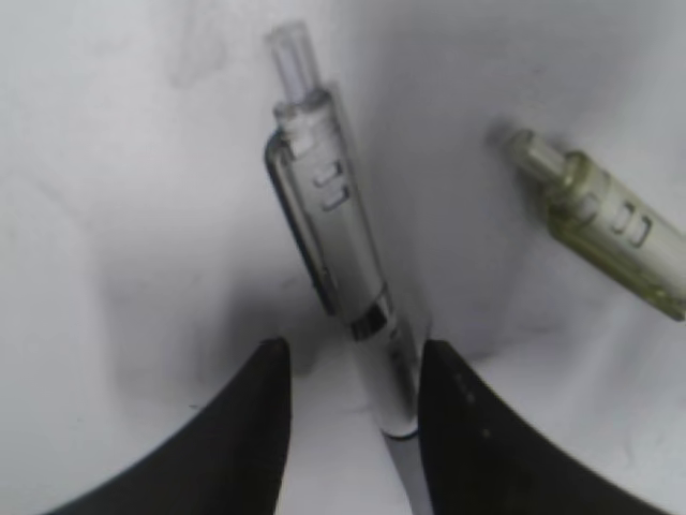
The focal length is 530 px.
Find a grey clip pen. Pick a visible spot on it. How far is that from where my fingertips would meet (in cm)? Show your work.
Where the fingertips would meet: at (353, 375), depth ≈ 12.0 cm
Grey clip pen: at (308, 156), depth ≈ 9.9 cm
Forward = object depth - fingertip depth = 9.9 - 12.0 = -2.1 cm
Right of the fingertips ≈ -0.9 cm
Down from the fingertips ≈ -4.7 cm
Distance = sqrt(forward^2 + right^2 + down^2) = sqrt((-2.1)^2 + (-0.9)^2 + (-4.7)^2) = 5.2 cm
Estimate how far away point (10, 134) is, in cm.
10.3
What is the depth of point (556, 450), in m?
0.077
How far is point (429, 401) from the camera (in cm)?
10.8
